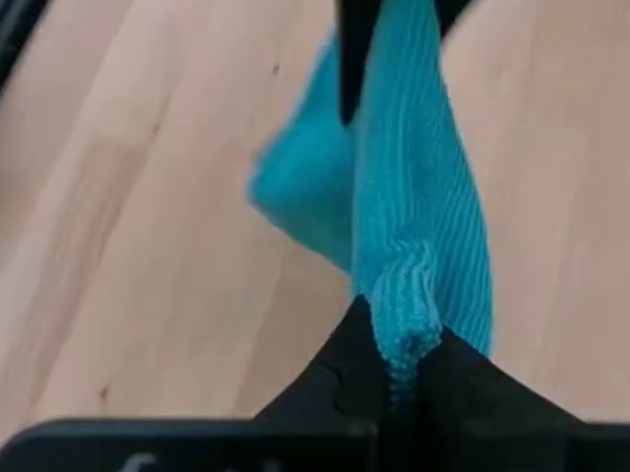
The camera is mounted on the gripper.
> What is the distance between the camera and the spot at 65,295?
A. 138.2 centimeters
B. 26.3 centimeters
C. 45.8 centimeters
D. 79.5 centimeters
B.
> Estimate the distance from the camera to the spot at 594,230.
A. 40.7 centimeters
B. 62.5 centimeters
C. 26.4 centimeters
C.
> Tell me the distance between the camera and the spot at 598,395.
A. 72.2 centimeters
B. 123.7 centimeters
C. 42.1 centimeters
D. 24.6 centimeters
D.
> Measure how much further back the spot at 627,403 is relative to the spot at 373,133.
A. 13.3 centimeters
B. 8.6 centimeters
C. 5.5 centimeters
A.
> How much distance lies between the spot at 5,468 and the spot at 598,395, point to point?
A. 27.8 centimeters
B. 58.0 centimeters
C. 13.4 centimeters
A.
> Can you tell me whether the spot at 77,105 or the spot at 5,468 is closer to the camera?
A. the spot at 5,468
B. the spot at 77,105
A.
